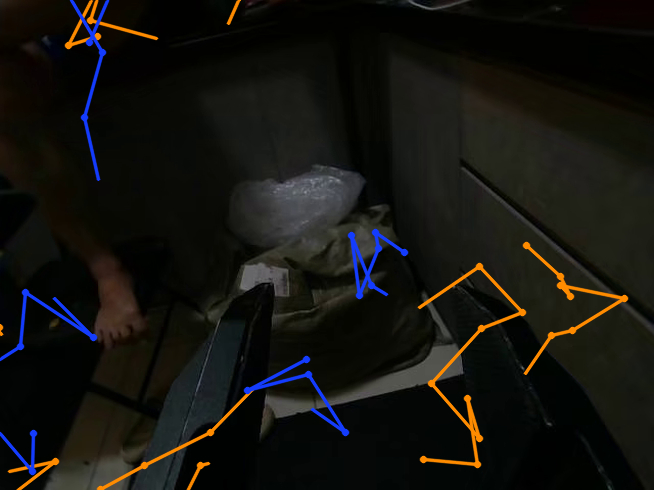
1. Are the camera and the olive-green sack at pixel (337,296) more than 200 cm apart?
No.
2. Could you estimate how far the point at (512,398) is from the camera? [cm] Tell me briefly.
Somewhere near 7.7 cm.
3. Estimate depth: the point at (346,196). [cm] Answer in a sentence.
The depth is 112.0 cm.
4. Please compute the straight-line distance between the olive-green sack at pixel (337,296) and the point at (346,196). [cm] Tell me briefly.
Roughly 28.9 cm in a straight line.
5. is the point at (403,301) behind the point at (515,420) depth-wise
Yes.
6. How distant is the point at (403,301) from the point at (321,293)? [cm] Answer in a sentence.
The distance is about 22.8 cm.
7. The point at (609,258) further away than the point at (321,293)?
No.
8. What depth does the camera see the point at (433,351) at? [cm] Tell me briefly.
Roughly 114.3 cm.
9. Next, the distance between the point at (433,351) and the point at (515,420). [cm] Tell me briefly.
Somewhere around 114.1 cm.
